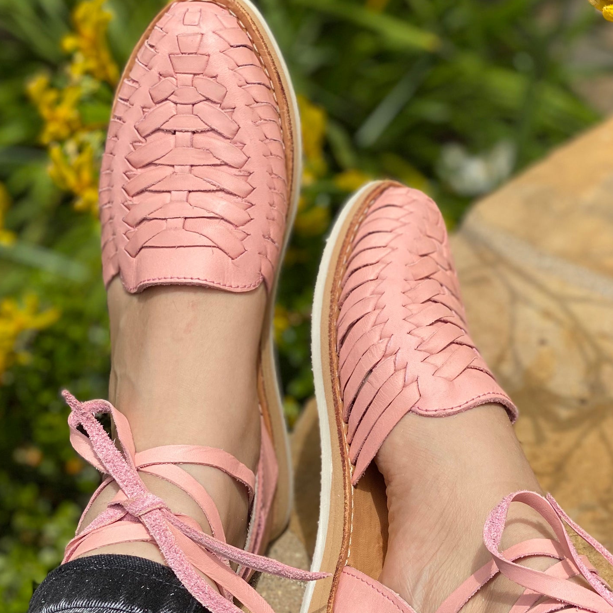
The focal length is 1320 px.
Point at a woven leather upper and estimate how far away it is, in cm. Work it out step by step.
Location: (403, 325)
Endpoints: (359, 477), (401, 187)
Span in pixels = √((401 − 359)² + (477 − 187)²) = 293 px
Real span ≈ 12.4 cm
Distance from the camera = focal length × real span ÷ span in pixels = 1320 × 12.4 ÷ 293 = 55.9 cm
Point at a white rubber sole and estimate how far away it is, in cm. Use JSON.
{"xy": [327, 465], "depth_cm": 53.6}
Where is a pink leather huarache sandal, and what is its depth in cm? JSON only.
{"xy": [202, 235], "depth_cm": 54.9}
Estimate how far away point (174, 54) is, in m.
0.575
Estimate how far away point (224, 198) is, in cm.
56.2
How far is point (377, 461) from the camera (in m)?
0.540
